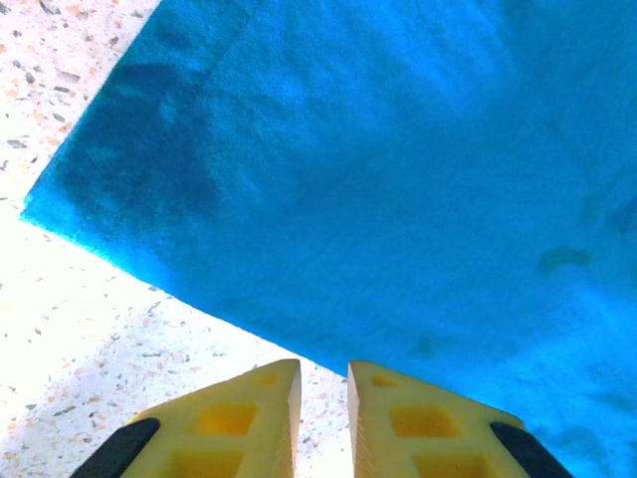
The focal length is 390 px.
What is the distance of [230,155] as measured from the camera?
120 mm

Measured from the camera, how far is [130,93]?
10.1 centimetres

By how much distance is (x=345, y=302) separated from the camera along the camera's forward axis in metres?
0.15

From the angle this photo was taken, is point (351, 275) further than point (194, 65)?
Yes

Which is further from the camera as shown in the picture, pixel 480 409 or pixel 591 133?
pixel 591 133

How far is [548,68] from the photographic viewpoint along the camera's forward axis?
0.15 m

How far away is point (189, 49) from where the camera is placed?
4.07 inches

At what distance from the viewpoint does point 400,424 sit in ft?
0.23

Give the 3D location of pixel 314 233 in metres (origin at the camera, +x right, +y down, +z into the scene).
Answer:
(-0.002, -0.002, 0.139)

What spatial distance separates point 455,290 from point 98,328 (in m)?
0.14

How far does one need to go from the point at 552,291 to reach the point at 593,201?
0.05 meters

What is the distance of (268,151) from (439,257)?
8.3 centimetres

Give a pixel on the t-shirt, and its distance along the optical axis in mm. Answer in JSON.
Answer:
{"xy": [398, 179], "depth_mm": 143}

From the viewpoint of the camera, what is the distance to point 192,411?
0.217 ft

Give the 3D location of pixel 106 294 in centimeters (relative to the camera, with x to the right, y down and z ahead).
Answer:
(-6.9, 1.8, 12.5)

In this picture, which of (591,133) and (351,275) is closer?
(351,275)

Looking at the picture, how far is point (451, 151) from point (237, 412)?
0.393 feet

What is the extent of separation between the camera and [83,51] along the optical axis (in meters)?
0.10
